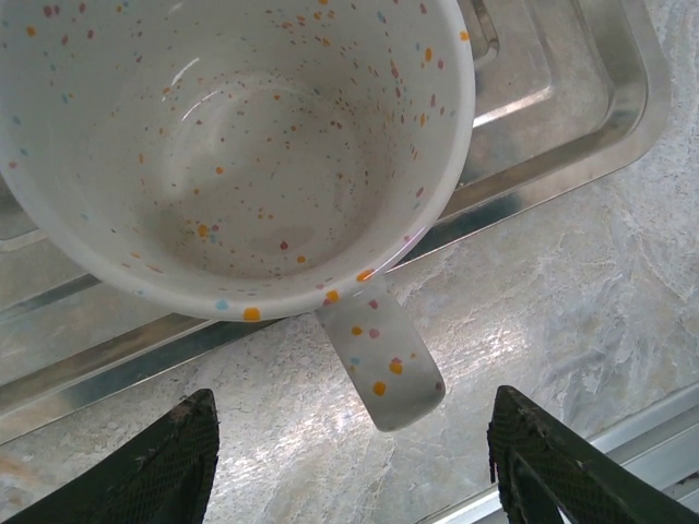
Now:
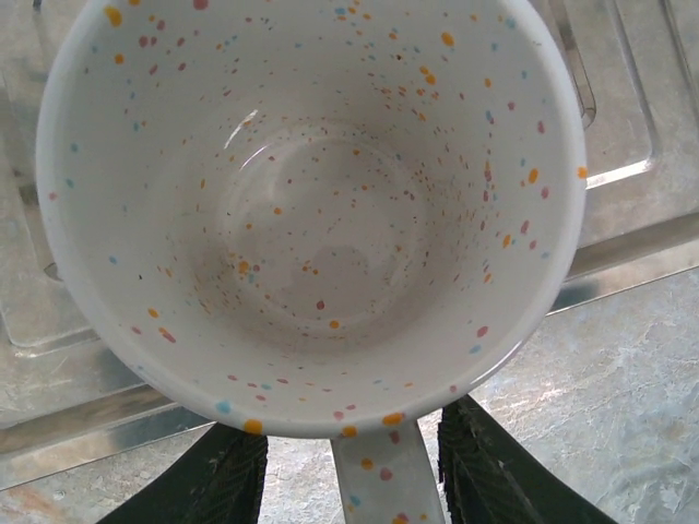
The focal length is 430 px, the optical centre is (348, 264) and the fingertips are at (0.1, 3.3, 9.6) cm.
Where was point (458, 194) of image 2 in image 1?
[377, 105]
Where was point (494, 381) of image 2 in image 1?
[431, 297]
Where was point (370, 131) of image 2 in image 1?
[284, 73]
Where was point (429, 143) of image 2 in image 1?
[340, 66]
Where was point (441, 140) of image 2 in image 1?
[349, 58]
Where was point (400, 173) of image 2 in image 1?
[322, 106]
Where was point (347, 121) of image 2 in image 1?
[260, 69]
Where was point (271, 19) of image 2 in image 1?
out of view
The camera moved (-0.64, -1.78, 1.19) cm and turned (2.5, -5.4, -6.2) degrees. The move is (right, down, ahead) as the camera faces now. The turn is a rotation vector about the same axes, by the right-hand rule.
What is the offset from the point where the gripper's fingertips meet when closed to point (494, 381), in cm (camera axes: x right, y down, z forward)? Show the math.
In image 1: (431, 297)
Lens distortion: small
Without the rotation = (431, 297) rotated by (-2.5, 5.4, 6.2) degrees = (469, 328)
Shift in y = 328 - 381 = -53 px
Pixels from centre = 328 - 264 = 64 px
Depth = (focal length * move down - pixels from centre * move ahead) / shift = (430 * (-1.78) - 64 * 1.19) / (-53) = (-765.4 - 76.16) / (-53) = -841.56 / (-53) = 15.9 cm
Right of the camera = (x - centre x) * depth / focal length = (494 - 348) * 15.9 / 430 = 5.4 cm
Down from the camera = (y - centre y) * depth / focal length = (381 - 264) * 15.9 / 430 = 4.3 cm
From the fingertips = (right, down, depth) - fingertips = (5.4, 4.3, 15.9) - (0.1, 3.3, 9.6) = (5.3, 1.0, 6.3) cm
Is that point where the fingertips would close? no
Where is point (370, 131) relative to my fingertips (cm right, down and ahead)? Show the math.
In image 1: (284, 73)
Lens distortion: small
Without the rotation = (284, 73) rotated by (-2.5, 5.4, 6.2) degrees = (345, 93)
Shift in y = 93 - 131 = -38 px
Pixels from centre = 93 - 264 = -171 px
Depth = (focal length * move down - pixels from centre * move ahead) / shift = (430 * (-1.78) - (-171) * 1.19) / (-38) = (-765.4 - (-203.49)) / (-38) = -561.91 / (-38) = 14.8 cm
Right of the camera = (x - centre x) * depth / focal length = (370 - 348) * 14.8 / 430 = 0.8 cm
Down from the camera = (y - centre y) * depth / focal length = (131 - 264) * 14.8 / 430 = -4.6 cm
From the fingertips = (right, down, depth) - fingertips = (0.8, -4.6, 14.8) - (0.1, 3.3, 9.6) = (0.7, -7.9, 5.2) cm
Is that point where the fingertips would close? no
